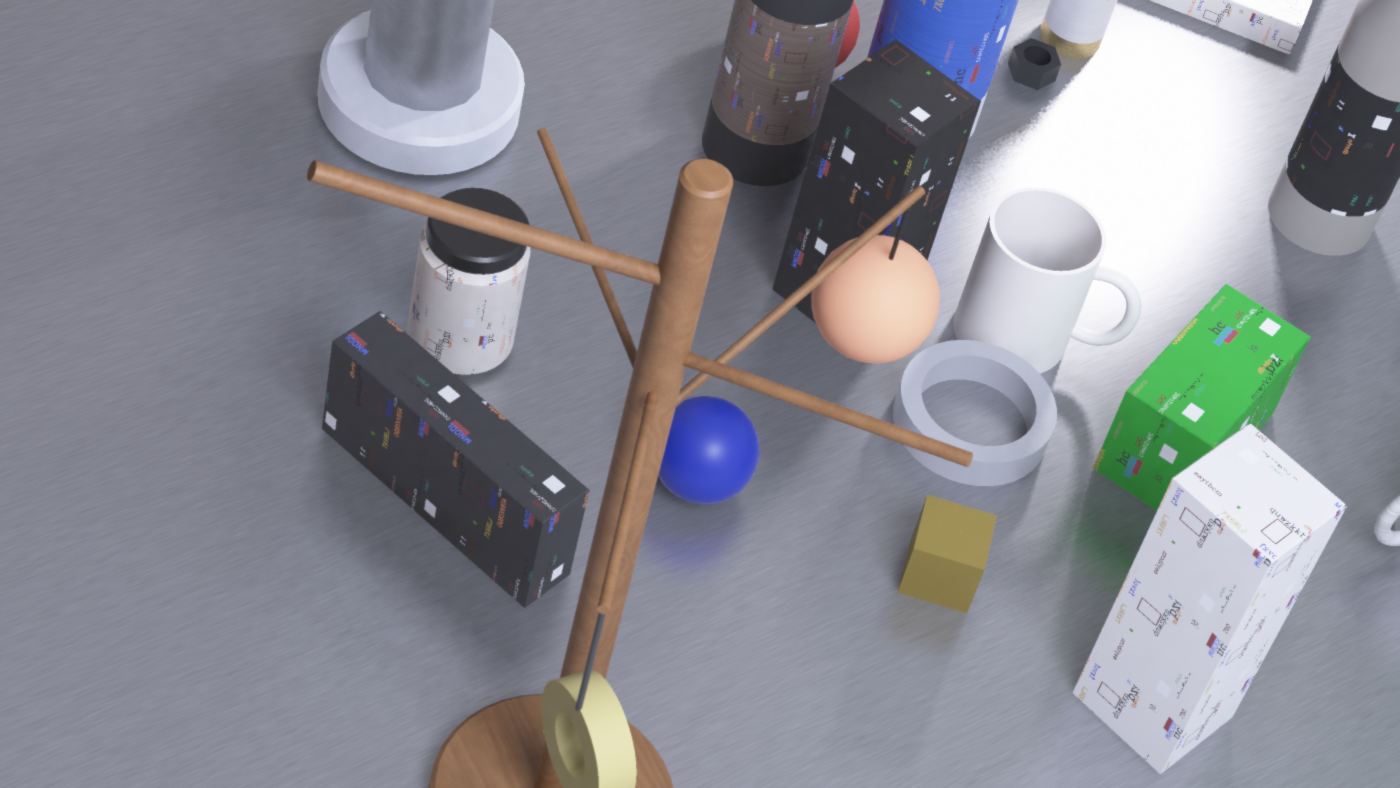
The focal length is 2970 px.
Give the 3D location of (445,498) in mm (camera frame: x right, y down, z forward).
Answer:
(-152, 62, 1767)

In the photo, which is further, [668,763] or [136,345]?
[136,345]

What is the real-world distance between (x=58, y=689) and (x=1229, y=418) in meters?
0.73

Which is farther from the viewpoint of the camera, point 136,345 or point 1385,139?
point 1385,139

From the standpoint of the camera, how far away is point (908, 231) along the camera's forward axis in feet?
6.20

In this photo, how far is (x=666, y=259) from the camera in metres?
1.33

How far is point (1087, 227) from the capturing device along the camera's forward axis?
193.5 cm

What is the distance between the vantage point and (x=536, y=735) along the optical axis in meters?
1.69

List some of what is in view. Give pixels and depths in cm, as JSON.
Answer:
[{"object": "box", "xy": [453, 458], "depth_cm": 173.8}]

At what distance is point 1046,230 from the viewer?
1.96 m

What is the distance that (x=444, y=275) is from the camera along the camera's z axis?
1808mm

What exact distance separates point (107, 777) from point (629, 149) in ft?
2.01

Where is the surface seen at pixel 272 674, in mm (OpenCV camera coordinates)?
(-246, 161, 1707)

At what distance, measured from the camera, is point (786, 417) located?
74.85 inches

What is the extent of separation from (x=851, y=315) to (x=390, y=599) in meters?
0.39

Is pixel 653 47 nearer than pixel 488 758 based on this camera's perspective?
No

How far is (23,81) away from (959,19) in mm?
626

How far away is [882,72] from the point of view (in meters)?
1.84
